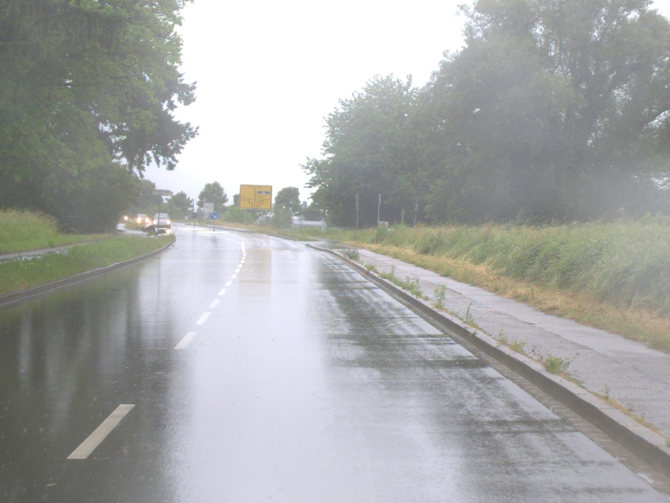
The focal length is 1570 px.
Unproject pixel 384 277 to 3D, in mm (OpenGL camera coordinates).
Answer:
(1307, -686, -41355)

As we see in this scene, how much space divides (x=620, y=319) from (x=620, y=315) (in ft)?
6.93

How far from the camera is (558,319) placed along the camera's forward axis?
78.1 ft

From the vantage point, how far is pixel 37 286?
3160 cm

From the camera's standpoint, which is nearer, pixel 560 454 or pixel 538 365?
pixel 560 454

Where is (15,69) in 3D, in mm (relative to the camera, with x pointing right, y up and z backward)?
(-5508, 3105, -27071)

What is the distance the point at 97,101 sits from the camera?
44998mm

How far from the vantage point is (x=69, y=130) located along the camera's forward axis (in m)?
46.7

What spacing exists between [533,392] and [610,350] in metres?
3.69

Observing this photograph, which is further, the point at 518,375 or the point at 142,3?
the point at 142,3

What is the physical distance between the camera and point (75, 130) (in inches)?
1787

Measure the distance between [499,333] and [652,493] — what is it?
37.1ft

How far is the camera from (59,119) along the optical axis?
4502cm

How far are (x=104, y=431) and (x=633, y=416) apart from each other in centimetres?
392

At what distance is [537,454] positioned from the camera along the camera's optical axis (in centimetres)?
1046

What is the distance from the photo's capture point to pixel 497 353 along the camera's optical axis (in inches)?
728

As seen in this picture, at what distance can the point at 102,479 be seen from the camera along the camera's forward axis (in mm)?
9379

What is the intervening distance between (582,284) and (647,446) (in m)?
19.3

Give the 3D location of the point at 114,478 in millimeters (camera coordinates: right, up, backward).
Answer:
(-1319, -1351, -9398)

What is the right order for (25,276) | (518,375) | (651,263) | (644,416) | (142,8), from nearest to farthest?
(644,416)
(518,375)
(651,263)
(25,276)
(142,8)

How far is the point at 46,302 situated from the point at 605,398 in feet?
69.0

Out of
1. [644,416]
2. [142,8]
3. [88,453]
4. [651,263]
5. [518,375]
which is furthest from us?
[142,8]

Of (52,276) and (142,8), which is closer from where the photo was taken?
(52,276)
